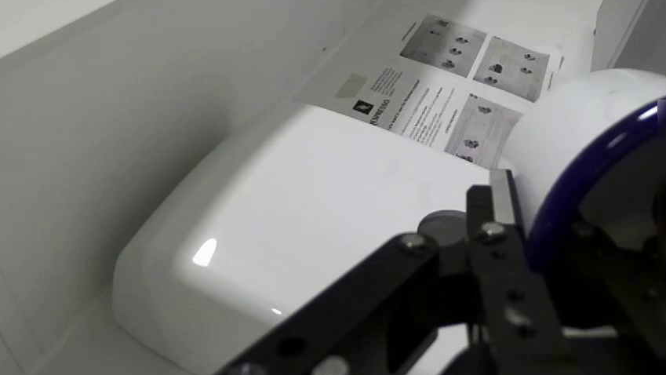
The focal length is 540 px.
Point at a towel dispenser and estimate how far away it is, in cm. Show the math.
Location: (304, 204)
Edge pixels: (120, 323), (399, 138)
Span in pixels = √((399 − 120)² + (323 − 138)²) = 335 px
Real span ≈ 29.2 cm
Distance = focal length × real span / span in pixels = 540 × 29.2 / 335 = 47.1 cm
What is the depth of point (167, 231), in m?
0.416
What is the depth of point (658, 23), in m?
0.669
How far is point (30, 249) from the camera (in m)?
0.374
